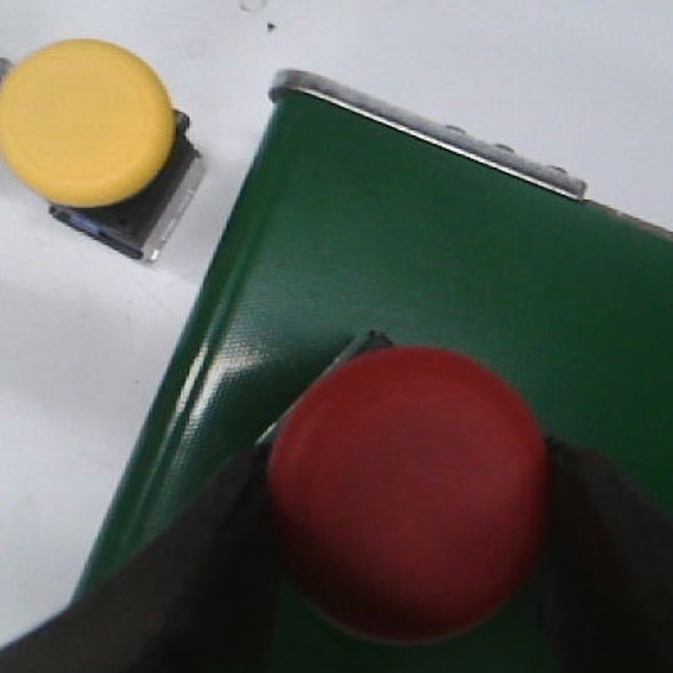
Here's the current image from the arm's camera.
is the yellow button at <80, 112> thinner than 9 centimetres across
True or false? true
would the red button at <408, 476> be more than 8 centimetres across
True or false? false
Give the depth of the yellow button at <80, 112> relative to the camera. 18.5 centimetres
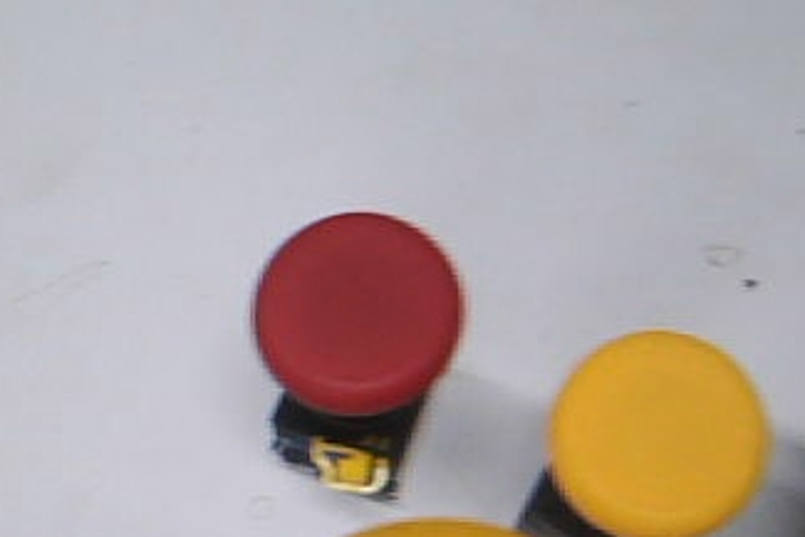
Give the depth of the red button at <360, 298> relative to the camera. 21.5 centimetres
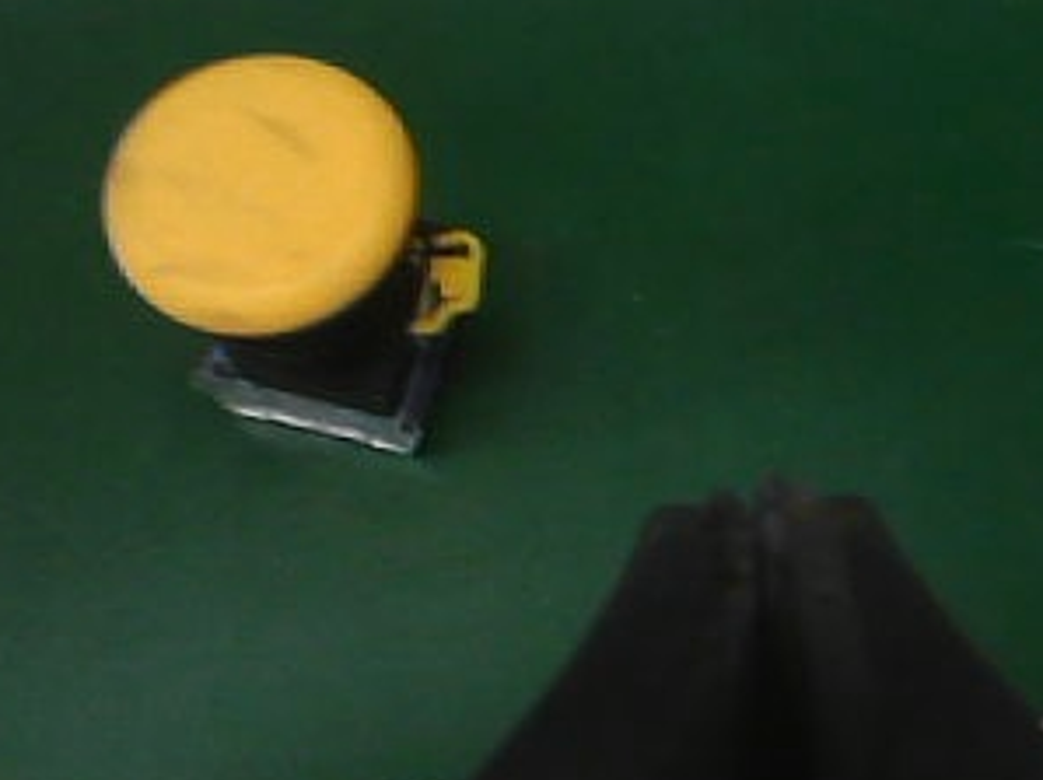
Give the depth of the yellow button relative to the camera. 22.7 centimetres
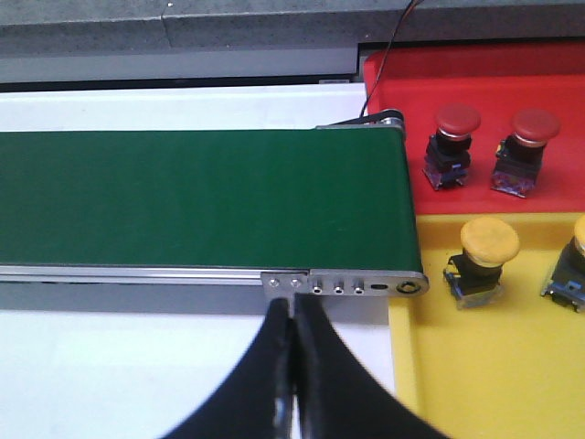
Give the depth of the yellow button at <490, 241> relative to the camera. 30.3 centimetres
